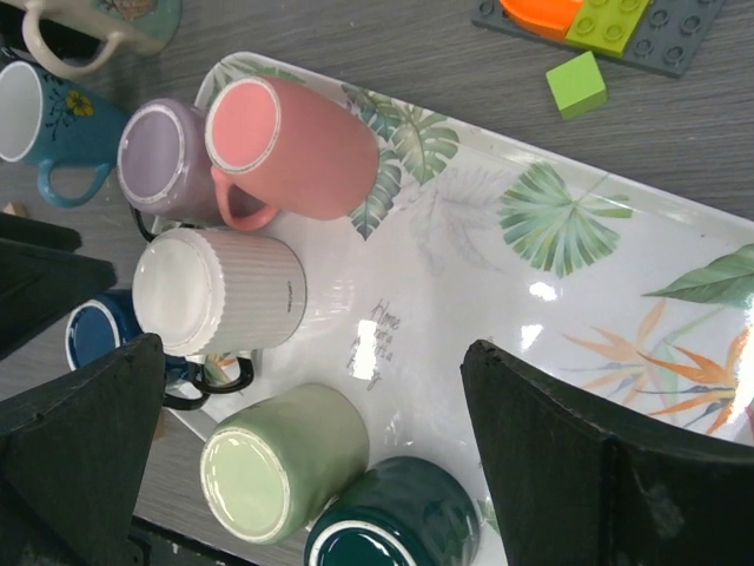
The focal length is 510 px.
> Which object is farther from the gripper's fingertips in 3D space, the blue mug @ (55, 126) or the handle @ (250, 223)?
blue mug
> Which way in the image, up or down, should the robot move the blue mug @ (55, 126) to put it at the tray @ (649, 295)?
down
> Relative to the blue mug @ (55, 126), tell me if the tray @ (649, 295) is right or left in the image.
right
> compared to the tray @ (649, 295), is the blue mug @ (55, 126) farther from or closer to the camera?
farther
